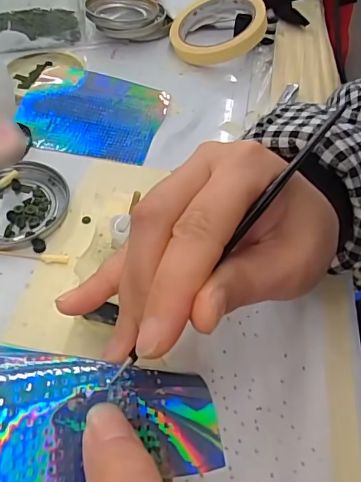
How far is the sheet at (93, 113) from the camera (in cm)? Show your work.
Edges: (19, 101), (161, 126)
Physical span ≈ 12.8 cm
Span in the image = sqrt((161 - 19)^2 + (126 - 101)^2) = 144 px
Focal length ≈ 460 px
Depth = focal length * physical span / span in the image = 460 * 12.8 / 144 = 40.9 cm
